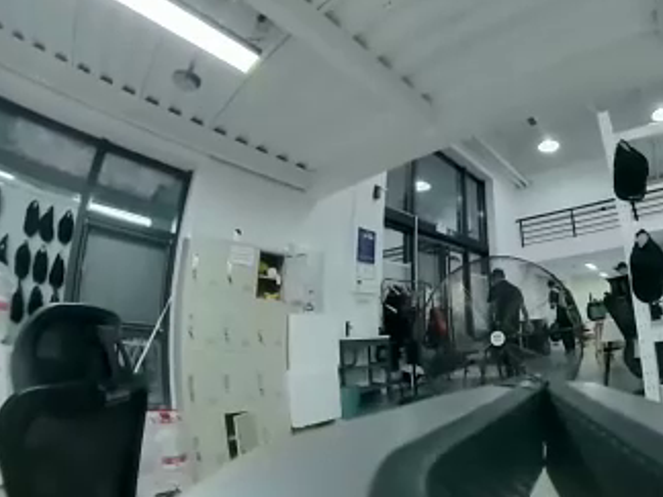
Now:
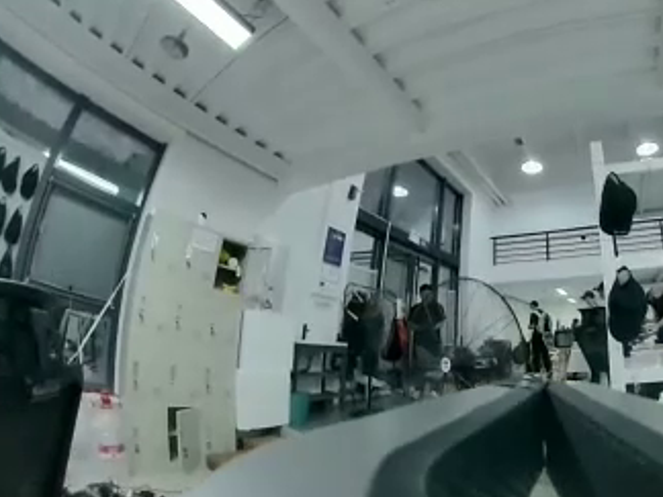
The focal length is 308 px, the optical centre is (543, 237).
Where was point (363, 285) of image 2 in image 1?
[398, 279]
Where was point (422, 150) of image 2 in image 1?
[438, 142]
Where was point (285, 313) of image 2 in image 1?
[327, 314]
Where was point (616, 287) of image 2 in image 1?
[636, 250]
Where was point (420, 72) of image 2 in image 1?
[426, 67]
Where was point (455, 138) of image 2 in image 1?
[468, 126]
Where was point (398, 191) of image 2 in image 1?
[420, 185]
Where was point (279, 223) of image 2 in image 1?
[311, 230]
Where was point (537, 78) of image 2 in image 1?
[540, 57]
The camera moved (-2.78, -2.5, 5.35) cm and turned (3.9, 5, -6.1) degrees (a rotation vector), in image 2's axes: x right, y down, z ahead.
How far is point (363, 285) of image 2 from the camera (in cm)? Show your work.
Same point in image 1: (398, 279)
Lens distortion: too large to triangulate
Depth ≈ 409.1 cm
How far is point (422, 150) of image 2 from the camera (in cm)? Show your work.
Same point in image 1: (438, 142)
Lens distortion: small
Without the rotation = (438, 142) rotated by (-3.9, -5, 6.1) degrees = (419, 150)
Shift in x = 419 - 422 = -3 px, too small to triangulate
Depth ≈ 245.2 cm
